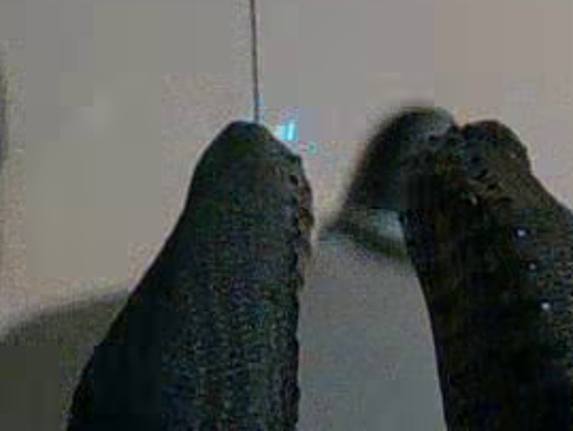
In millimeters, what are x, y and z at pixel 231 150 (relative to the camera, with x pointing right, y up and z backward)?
(-6, 7, -86)

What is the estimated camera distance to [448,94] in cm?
59.8

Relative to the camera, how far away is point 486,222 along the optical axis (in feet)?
0.258

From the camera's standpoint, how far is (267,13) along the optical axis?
0.597 metres

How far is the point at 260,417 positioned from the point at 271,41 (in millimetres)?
555

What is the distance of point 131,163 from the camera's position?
61.2cm

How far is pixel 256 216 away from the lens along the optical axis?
0.248 feet

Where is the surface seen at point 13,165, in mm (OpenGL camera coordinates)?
(-198, 37, -621)

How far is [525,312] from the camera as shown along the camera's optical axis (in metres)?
0.070

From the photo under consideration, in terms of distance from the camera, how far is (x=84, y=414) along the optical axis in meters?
0.068

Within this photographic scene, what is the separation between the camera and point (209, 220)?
3.03 inches

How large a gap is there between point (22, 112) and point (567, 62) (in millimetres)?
394

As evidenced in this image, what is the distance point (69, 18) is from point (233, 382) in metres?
0.584

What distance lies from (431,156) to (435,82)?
20.37 inches

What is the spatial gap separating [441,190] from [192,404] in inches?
1.46

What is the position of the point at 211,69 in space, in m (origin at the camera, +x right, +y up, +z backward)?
(-0.054, 0.105, -0.604)

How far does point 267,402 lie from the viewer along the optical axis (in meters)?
0.062
